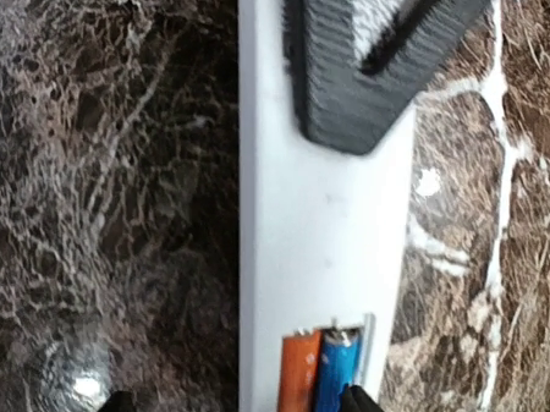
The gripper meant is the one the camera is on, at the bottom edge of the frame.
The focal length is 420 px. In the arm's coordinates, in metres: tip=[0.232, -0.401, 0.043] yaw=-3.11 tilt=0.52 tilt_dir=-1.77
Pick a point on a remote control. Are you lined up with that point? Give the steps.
Remote control: pixel (325, 247)
Going straight down, the gripper lands at: (238, 406)
Error right in the image ≈ 0.016 m
Error up in the image ≈ 0.041 m
Image right, in the arm's axes = (cos(yaw), sin(yaw)) = (cos(-3.11), sin(-3.11)) = (-1.000, -0.032)
Image up, in the arm's axes = (-sin(yaw), cos(yaw)) = (0.032, -1.000)
Move = error right × image right + error up × image up = 0.016 × (-1.000, -0.032) + 0.041 × (0.032, -1.000) = (-0.015, -0.042) m
Goal = tip + move = (0.232, -0.401) + (-0.015, -0.042) = (0.217, -0.443) m
Distance to move = √((-0.015)² + (-0.042)²) = 0.045 m
Lined up (within 0.02 m)? 0.045 ≥ 0.02, so no
